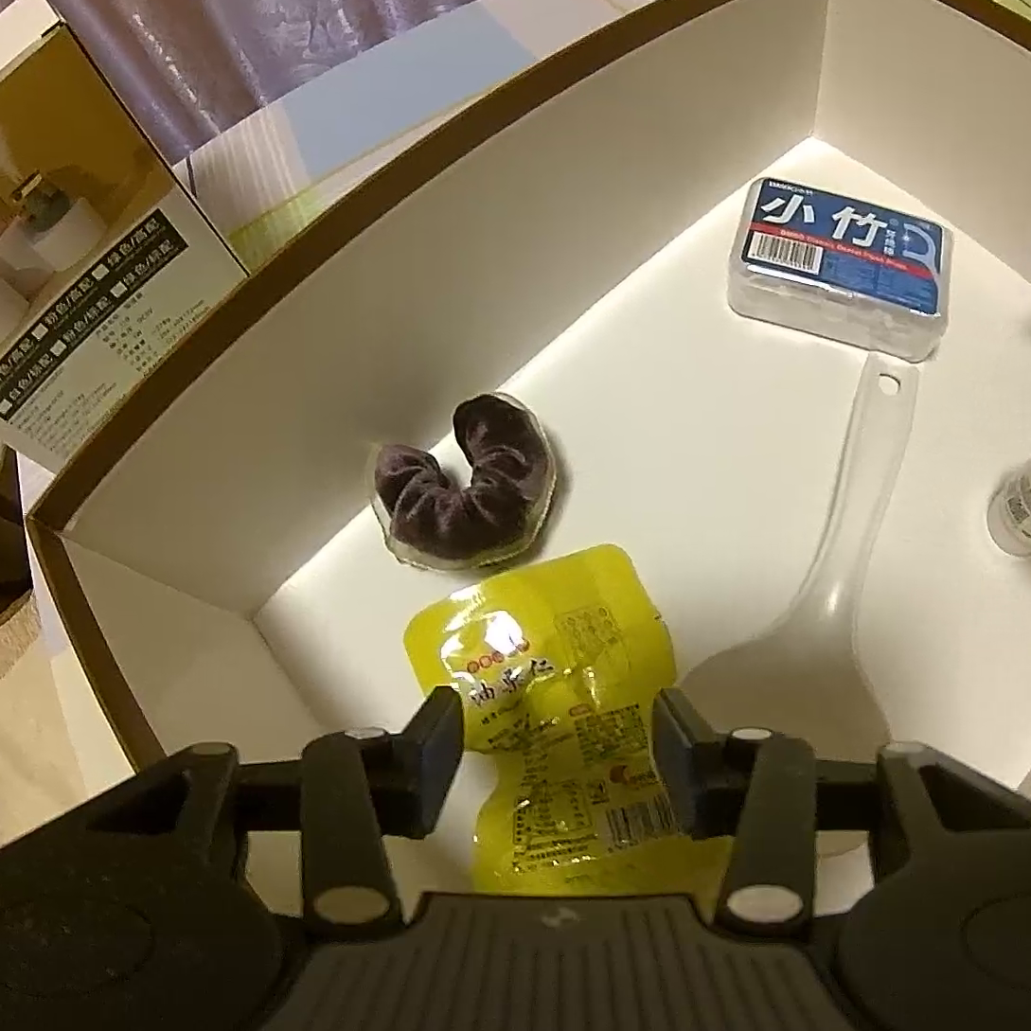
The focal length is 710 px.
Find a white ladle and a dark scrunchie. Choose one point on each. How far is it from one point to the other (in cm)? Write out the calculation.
White ladle: pixel (800, 683), depth ≈ 19.9 cm
Dark scrunchie: pixel (437, 524), depth ≈ 21.1 cm
Difference in the image plane ≈ 11.8 cm
Depth difference = 21.1 − 19.9 = 1.2 cm
Distance = √(difference in the image plane² + depth difference²) = √(11.8² + 1.2²) = 11.9 cm
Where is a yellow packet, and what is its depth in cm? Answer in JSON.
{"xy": [559, 662], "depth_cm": 21.2}
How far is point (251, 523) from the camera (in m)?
0.215
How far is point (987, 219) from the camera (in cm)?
24.3
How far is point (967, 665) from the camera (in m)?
0.206
